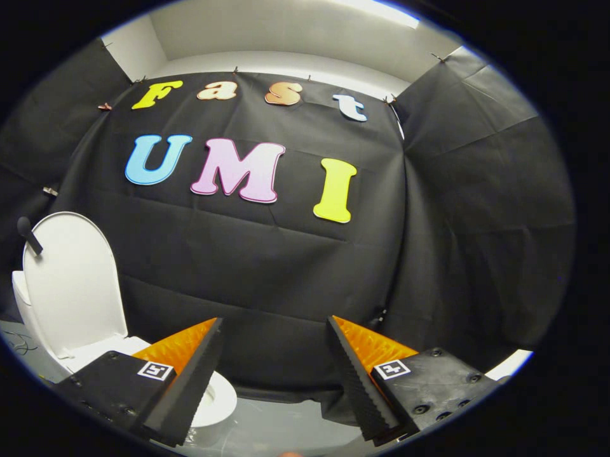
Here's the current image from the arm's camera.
pixel <145, 271> z-depth: 61.7 centimetres.
the booth wall @ <260, 279> z-depth: 69.4 centimetres.
pixel <208, 268> z-depth: 66.9 centimetres.
pixel <327, 131> z-depth: 88.0 centimetres.
pixel <154, 181> z-depth: 69.6 centimetres.
pixel <192, 243> z-depth: 67.6 centimetres.
